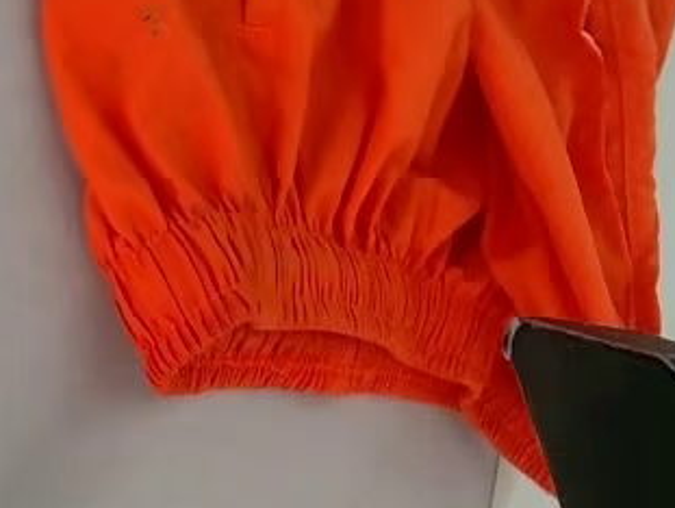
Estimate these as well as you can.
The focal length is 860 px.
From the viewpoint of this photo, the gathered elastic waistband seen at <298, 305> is 19.1 cm away.
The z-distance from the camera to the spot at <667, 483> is 7.7 cm.
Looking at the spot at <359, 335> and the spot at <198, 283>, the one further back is the spot at <359, 335>.
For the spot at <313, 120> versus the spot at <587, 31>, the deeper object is the spot at <587, 31>.
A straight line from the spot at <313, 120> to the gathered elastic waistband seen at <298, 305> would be 4.4 cm long.
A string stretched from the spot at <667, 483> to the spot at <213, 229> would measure 11.2 cm.
